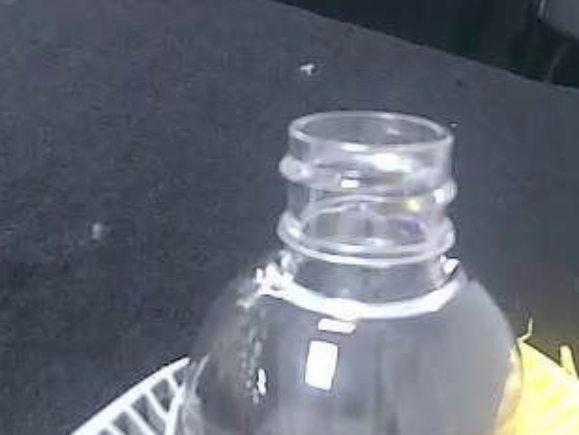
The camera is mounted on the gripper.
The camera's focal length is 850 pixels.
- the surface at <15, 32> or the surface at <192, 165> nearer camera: surface at <192, 165>
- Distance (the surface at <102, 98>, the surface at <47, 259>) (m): 0.104
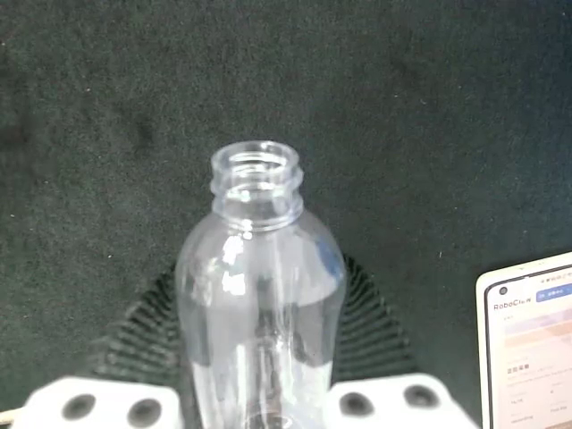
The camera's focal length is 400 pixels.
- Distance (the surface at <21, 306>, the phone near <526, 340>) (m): 0.305
